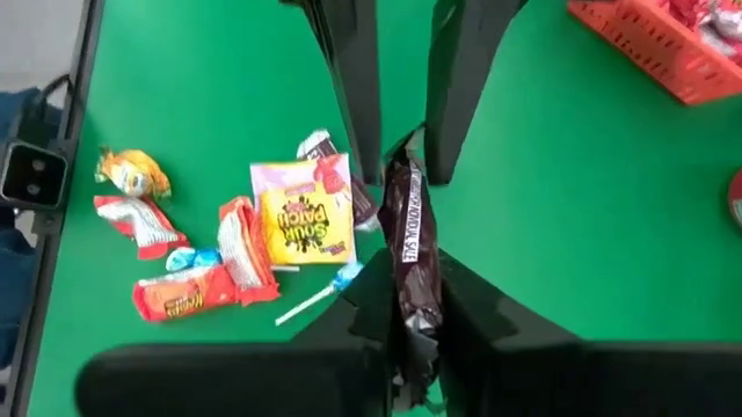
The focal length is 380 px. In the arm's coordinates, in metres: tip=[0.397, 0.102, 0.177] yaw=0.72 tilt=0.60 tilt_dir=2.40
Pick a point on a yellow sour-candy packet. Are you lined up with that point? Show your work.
Yellow sour-candy packet: pixel (304, 220)
Spot straight below the gripper: (405, 271)
Gap right in the image ≈ -0.070 m
Gap up in the image ≈ 0.049 m
Image right, in the arm's axes = (cos(yaw), sin(yaw)) = (cos(0.72), sin(0.72)) = (0.752, 0.659)
Image up, in the arm's axes = (-sin(yaw), cos(yaw)) = (-0.659, 0.752)
Move = gap right × image right + gap up × image up = -0.070 × (0.752, 0.659) + 0.049 × (-0.659, 0.752) = (-0.085, -0.009) m
Target = tip + move = (0.397, 0.102) + (-0.085, -0.009) = (0.312, 0.093) m
Distance to move = √((-0.085)² + (-0.009)²) = 0.085 m
Lined up (within 0.02 m)? 0.085 ≥ 0.02, so no
